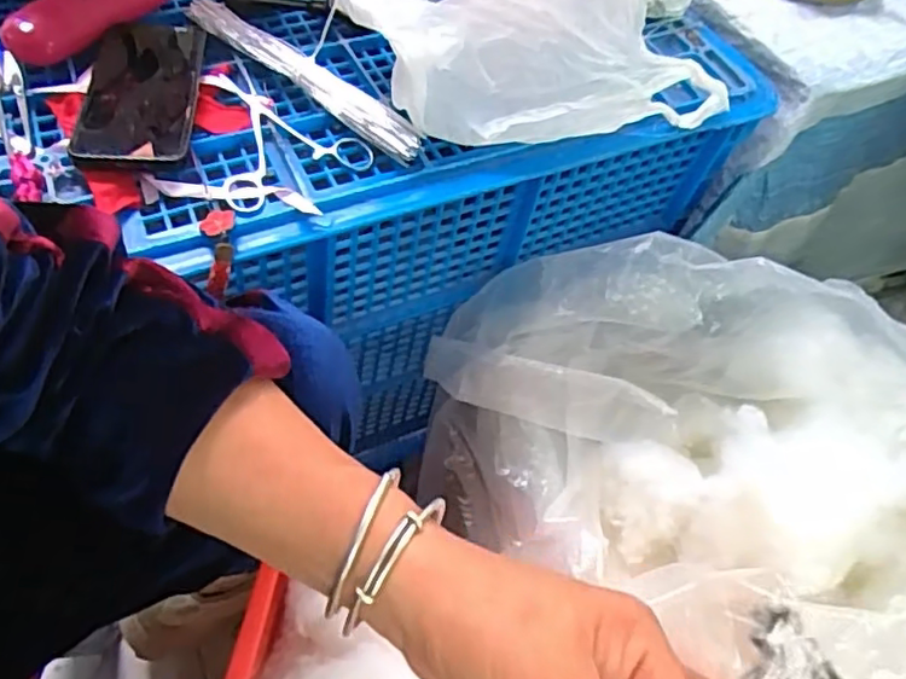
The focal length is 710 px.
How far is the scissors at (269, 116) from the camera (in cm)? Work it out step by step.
Opposite edges: (202, 83), (358, 167)
True span parallel to the image plane ≈ 13.4 cm
Span in pixels = √((358 - 202)² + (167 - 83)²) = 177 px
Distance = focal length × true span / span in pixels = 710 × 13.4 / 177 = 53.8 cm
